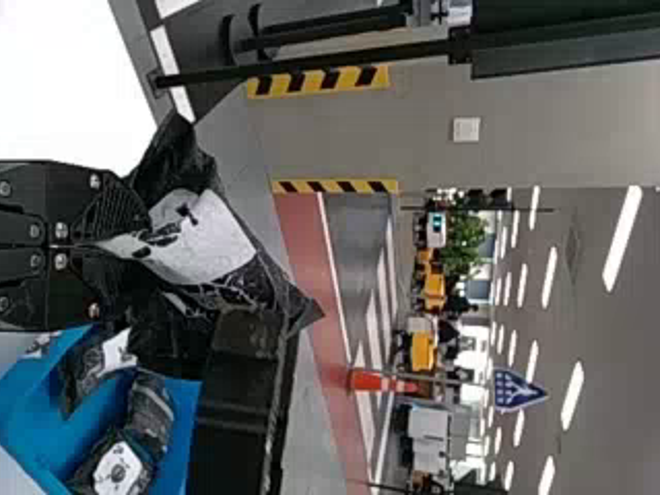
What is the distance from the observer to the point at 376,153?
2.525 m

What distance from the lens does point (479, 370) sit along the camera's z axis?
8.348m

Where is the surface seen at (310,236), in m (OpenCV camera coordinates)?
(-0.172, -0.095, 3.713)

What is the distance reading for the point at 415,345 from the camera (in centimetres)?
783.0

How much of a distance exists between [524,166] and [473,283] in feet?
21.022

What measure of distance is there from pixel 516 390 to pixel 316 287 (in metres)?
2.431

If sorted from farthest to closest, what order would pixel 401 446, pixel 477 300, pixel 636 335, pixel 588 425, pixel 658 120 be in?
pixel 477 300 → pixel 401 446 → pixel 588 425 → pixel 636 335 → pixel 658 120

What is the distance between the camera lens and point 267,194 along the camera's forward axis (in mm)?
2791

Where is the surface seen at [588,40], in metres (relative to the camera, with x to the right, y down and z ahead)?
(0.782, -0.632, 1.420)

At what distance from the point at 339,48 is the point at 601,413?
4.417 metres

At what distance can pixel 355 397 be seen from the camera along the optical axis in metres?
5.302

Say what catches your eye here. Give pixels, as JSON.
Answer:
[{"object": "black packet", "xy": [207, 244]}]

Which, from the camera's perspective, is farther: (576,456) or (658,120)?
(576,456)

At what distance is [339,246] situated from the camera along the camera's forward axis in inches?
172.66

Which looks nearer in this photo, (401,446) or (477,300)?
(401,446)

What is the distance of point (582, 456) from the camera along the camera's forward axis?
16.885 ft

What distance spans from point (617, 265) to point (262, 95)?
3833mm

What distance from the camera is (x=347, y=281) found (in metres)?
4.705
